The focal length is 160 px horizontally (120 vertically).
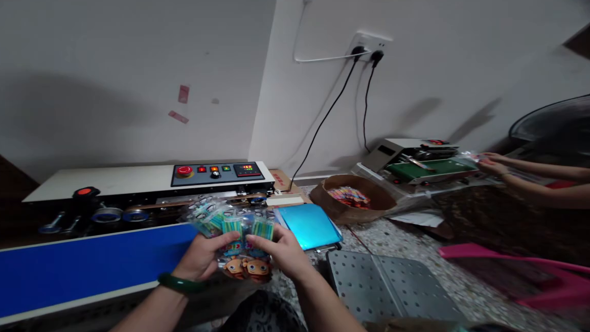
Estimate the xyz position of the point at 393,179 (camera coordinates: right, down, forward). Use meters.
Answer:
(0.585, 0.115, 1.175)

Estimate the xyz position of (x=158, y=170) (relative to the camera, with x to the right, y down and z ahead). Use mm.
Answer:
(-373, 16, 368)

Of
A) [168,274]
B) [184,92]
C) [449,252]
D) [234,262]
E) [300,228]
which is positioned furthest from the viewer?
[449,252]

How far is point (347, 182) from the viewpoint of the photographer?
124.0 centimetres

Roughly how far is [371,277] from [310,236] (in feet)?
1.676

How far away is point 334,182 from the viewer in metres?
1.231

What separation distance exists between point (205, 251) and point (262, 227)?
9.8cm

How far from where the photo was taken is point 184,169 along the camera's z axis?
0.374m

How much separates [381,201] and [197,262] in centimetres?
112.4

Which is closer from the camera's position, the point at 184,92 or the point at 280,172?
the point at 184,92

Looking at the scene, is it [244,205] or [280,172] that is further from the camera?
[280,172]

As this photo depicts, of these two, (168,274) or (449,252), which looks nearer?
(168,274)

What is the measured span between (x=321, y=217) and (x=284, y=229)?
26.1cm

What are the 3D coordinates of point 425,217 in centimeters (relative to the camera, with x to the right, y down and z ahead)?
(78.9, 43.5, 123.0)

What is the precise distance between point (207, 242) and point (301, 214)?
31.2 cm

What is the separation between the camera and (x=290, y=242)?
26.3cm

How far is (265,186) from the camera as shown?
49.0cm

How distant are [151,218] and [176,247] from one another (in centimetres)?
12.3

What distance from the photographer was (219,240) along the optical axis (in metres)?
0.230

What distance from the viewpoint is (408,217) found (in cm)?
125.0

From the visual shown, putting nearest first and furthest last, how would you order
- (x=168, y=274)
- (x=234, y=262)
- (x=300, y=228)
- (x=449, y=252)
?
(x=168, y=274) → (x=234, y=262) → (x=300, y=228) → (x=449, y=252)

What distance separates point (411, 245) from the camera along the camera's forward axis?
1.110m

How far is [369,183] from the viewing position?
121.1cm
